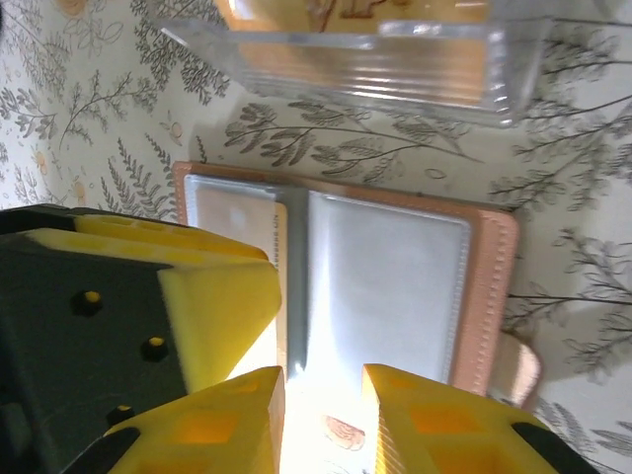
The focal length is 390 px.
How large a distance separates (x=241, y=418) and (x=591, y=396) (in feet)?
0.358

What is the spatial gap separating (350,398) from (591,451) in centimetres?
8.2

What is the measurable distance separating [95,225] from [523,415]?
12.1 cm

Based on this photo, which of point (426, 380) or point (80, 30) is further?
point (80, 30)

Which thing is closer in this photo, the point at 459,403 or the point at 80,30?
the point at 459,403

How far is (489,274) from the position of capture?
116 mm

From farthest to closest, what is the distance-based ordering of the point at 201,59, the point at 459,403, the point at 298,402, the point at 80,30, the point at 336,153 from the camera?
the point at 80,30
the point at 298,402
the point at 201,59
the point at 336,153
the point at 459,403

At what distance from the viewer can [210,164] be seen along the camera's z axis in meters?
0.185

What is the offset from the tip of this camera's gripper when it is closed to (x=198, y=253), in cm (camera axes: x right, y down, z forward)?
(-3.4, -3.1, 1.2)

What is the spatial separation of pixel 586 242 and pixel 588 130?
0.100 feet

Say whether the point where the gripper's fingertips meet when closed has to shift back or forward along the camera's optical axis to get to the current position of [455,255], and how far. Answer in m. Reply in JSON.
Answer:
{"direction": "forward", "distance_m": 0.024}

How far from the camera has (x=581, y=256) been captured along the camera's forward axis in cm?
10.8

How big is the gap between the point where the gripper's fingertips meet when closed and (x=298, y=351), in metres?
0.074

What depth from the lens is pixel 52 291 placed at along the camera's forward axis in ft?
0.254

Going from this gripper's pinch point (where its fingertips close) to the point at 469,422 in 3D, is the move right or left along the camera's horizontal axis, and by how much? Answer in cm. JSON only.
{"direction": "right", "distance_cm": 2.5}

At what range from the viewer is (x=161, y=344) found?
0.088m

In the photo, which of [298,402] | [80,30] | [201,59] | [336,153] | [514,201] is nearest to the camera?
[514,201]

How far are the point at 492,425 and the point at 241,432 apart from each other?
4.1 centimetres

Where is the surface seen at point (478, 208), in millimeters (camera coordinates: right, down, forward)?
(48, -8, 115)

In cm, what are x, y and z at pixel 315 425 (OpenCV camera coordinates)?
(-0.2, 9.4, 19.1)

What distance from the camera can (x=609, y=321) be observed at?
10.8cm

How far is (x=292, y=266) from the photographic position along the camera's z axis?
6.13 inches

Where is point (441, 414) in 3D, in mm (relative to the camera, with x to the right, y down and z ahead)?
(23, 33, 71)

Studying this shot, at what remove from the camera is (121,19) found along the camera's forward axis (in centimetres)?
19.8

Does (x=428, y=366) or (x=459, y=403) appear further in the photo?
(x=428, y=366)

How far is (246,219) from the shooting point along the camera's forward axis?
16.3 cm
